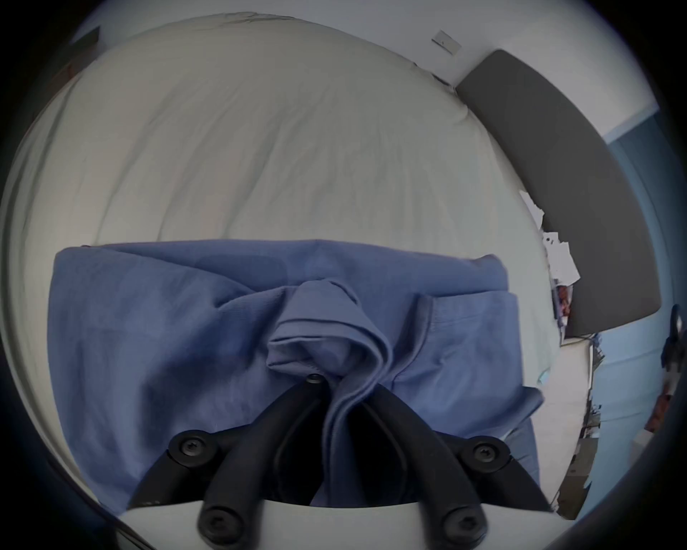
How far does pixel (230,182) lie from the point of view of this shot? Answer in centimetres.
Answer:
about 12.3 centimetres
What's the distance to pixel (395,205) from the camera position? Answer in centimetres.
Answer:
about 18.2 centimetres
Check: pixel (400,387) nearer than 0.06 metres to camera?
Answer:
no
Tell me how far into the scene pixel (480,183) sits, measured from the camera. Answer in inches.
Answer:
about 12.1 inches
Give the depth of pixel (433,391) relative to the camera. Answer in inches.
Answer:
about 5.4 inches
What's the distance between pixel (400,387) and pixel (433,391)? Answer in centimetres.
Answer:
about 3.2 centimetres
